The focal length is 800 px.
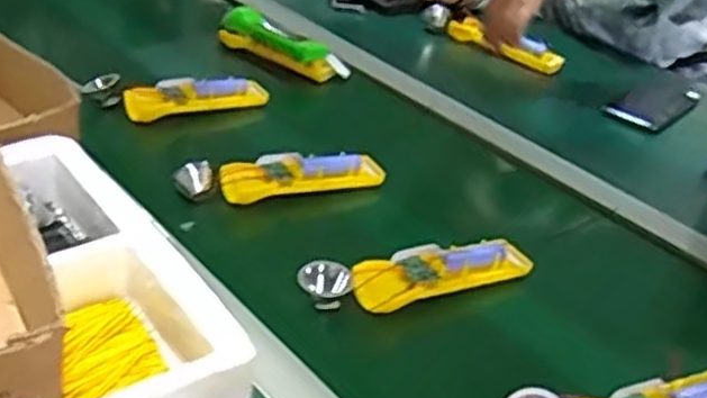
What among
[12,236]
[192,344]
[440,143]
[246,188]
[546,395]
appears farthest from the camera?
[440,143]

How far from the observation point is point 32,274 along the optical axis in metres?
0.421

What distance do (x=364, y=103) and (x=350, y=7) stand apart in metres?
0.240

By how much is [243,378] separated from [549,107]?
2.513 feet

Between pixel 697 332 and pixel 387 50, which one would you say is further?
pixel 387 50

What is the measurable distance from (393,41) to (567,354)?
55.2 centimetres

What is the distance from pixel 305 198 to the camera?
31.64 inches

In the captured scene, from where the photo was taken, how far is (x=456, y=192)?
1.100 metres

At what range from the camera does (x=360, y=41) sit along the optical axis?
1.242 m

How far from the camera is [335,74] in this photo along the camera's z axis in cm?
102.6

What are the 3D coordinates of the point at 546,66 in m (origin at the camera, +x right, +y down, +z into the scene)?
(0.258, -0.177, 1.121)

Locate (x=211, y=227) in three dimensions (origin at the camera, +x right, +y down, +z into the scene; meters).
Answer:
(-0.140, 0.028, 0.784)

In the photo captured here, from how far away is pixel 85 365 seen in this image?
0.506m

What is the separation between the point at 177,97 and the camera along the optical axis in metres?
0.891

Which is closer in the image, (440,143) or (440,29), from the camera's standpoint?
(440,143)

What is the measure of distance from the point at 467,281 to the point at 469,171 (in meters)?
0.417

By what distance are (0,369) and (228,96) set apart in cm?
58.2

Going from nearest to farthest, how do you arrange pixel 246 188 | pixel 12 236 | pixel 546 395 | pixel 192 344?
pixel 12 236
pixel 192 344
pixel 546 395
pixel 246 188

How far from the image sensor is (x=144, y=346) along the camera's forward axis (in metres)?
0.535

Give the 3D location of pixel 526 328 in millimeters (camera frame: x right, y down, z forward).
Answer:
(198, 150, 941)

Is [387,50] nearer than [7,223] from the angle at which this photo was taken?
No

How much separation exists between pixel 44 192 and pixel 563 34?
0.855 m

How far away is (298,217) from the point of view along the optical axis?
810mm
